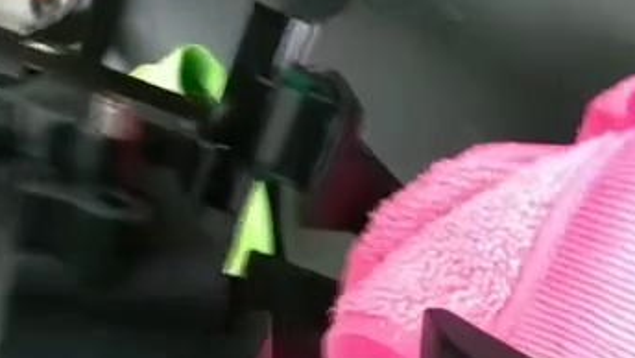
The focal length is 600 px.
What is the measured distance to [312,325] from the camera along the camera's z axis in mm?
170

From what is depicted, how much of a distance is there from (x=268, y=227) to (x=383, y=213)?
111 millimetres

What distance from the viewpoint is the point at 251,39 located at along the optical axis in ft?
0.471

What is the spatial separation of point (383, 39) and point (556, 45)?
0.247ft

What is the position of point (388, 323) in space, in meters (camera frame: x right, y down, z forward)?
(0.017, 0.035, 0.144)

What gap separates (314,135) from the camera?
14.3 cm

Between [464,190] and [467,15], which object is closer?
[464,190]

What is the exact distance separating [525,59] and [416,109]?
0.142ft

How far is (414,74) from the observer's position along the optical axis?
8.67 inches

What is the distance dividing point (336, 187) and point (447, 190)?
2.8 centimetres

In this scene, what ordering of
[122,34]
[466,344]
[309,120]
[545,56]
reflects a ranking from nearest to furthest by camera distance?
[466,344]
[309,120]
[545,56]
[122,34]

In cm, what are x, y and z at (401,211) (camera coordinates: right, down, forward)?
(2.2, 0.9, 15.7)

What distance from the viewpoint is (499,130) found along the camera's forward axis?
0.615 feet

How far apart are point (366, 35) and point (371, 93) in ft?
0.082

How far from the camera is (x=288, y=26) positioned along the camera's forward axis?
142 mm

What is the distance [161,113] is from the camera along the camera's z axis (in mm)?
136

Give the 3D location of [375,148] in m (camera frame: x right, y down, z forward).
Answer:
(0.022, -0.011, 0.232)

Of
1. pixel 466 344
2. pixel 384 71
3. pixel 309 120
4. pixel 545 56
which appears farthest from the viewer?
pixel 384 71

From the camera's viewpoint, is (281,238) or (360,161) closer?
(360,161)

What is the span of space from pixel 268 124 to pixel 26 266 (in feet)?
0.217

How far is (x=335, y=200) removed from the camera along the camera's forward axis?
156 mm

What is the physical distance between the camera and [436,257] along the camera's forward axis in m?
0.146

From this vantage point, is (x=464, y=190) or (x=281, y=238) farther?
(x=281, y=238)
